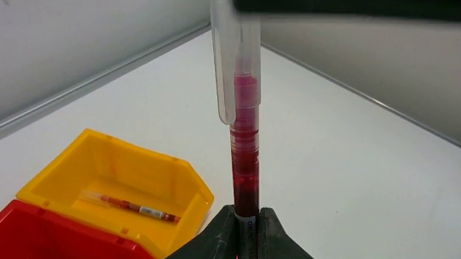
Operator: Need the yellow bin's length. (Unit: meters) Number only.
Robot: 0.182
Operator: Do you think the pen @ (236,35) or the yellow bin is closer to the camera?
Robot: pen
